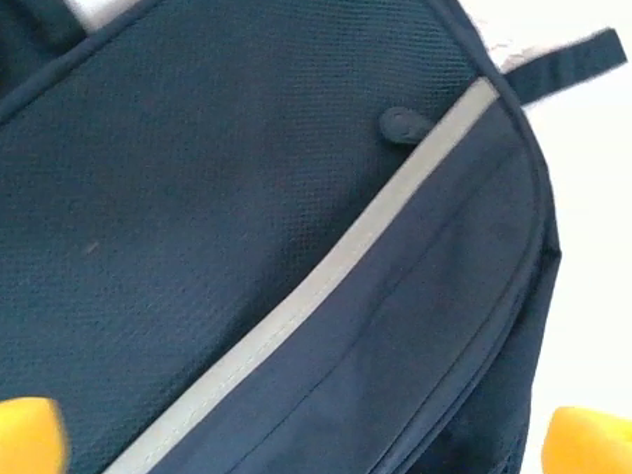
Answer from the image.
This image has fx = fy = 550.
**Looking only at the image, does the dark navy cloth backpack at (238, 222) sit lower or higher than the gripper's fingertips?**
higher

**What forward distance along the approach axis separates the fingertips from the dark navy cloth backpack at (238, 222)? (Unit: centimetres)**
10

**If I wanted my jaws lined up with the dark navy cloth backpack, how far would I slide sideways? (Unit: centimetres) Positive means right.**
-2

